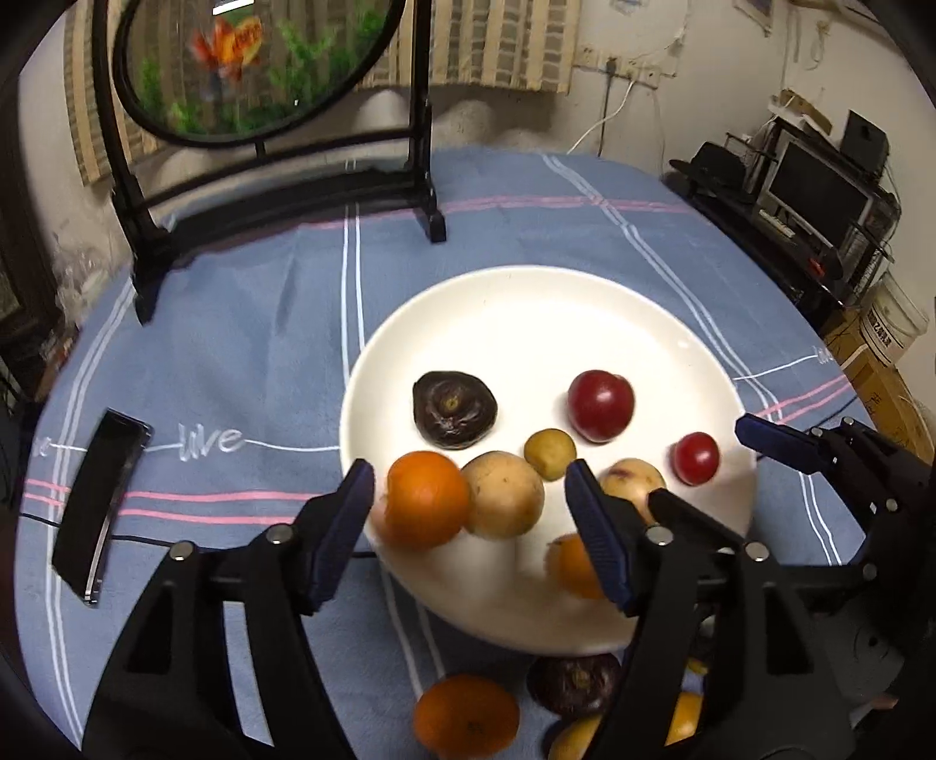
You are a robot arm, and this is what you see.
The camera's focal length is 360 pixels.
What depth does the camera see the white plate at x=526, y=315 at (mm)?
Approximately 261 millimetres.

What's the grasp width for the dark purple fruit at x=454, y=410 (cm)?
Approximately 4.6 centimetres.

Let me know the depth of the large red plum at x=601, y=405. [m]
Approximately 0.185 metres.

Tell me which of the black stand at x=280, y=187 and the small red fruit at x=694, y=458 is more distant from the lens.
The black stand.

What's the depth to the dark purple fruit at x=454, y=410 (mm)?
Approximately 191 millimetres.

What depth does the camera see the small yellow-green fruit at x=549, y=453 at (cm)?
Approximately 17.9 centimetres.

